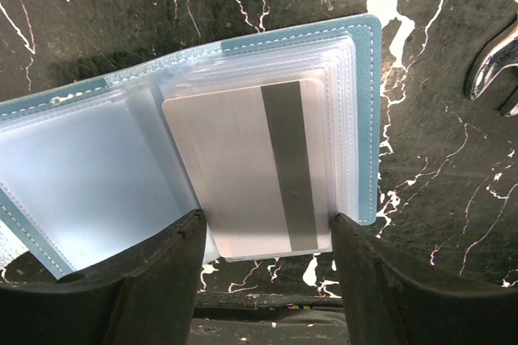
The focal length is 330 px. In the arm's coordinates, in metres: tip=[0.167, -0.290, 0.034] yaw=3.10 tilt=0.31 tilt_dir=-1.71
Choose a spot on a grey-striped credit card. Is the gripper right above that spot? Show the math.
Grey-striped credit card: pixel (250, 134)
Spot straight below the gripper: (267, 219)
Error right in the picture ≈ -0.006 m
Error up in the picture ≈ 0.046 m
Picture right, in the arm's axes = (cos(yaw), sin(yaw)) = (cos(3.10), sin(3.10)) = (-0.999, 0.042)
Picture up, in the arm's axes = (-sin(yaw), cos(yaw)) = (-0.042, -0.999)
Move = error right · picture right + error up · picture up = -0.006 · (-0.999, 0.042) + 0.046 · (-0.042, -0.999) = (0.004, -0.046) m
Target = tip + move = (0.167, -0.290) + (0.004, -0.046) = (0.171, -0.336) m
Distance to move = √(0.004² + (-0.046)²) = 0.046 m
Lined up (within 0.02 m)? 0.046 ≥ 0.02, so no
